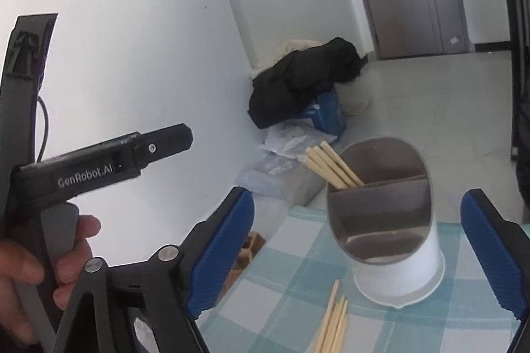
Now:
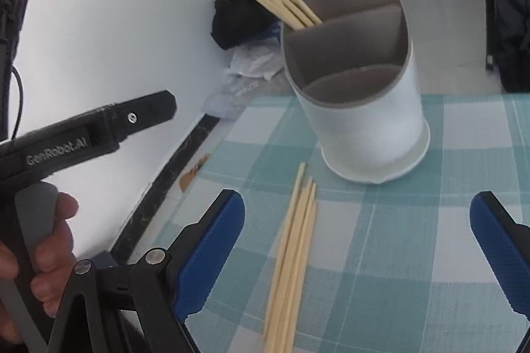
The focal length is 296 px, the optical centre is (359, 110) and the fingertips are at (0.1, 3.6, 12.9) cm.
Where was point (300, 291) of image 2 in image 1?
out of view
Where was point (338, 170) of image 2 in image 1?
[366, 293]
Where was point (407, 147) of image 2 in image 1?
[425, 282]
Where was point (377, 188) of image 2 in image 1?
[397, 311]
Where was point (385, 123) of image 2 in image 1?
[408, 266]
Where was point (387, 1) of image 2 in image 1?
[416, 168]
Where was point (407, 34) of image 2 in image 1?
[431, 201]
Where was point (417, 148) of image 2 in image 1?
[432, 281]
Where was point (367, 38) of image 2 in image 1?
[398, 204]
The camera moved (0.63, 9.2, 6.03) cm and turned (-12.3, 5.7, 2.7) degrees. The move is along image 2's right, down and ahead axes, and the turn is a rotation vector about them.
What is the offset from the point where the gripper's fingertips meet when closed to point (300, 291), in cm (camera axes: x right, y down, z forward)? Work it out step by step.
In image 1: out of view, so can't triangulate
Depth by eye ≈ 20.9 cm
Right of the camera ≈ -4.9 cm
Down from the camera ≈ 15.0 cm
Offset = (right, down, depth) − fingertips = (-4.9, 15.0, 20.9) − (0.1, 3.6, 12.9) = (-5.0, 11.4, 8.0) cm
Between the fingers? no
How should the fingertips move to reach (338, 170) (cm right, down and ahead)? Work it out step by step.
In image 1: (366, 293)
Lens distortion: too large to triangulate
Depth by eye ≈ 28.9 cm
Right of the camera ≈ -2.1 cm
Down from the camera ≈ 6.0 cm
Offset = (right, down, depth) − fingertips = (-2.1, 6.0, 28.9) − (0.1, 3.6, 12.9) = (-2.2, 2.4, 16.0) cm
Between the fingers? no
